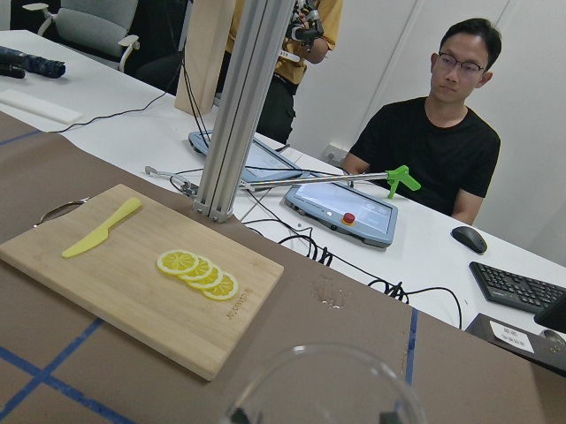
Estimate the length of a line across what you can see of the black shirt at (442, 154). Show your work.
Real span ≈ 46.9 cm
Endpoints: (368, 122), (491, 176)
Apparent span = √((491 − 368)² + (176 − 122)²) = 134 px
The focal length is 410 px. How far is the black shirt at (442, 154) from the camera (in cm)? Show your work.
Distance = focal length × real span ÷ apparent span = 410 × 46.9 ÷ 134 = 143.5 cm
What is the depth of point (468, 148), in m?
1.401
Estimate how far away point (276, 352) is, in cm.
54.5
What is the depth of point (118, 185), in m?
0.715
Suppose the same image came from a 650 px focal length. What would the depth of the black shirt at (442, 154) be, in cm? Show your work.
Distance = focal length × real span ÷ apparent span = 650 × 46.9 ÷ 134 = 227.5 cm
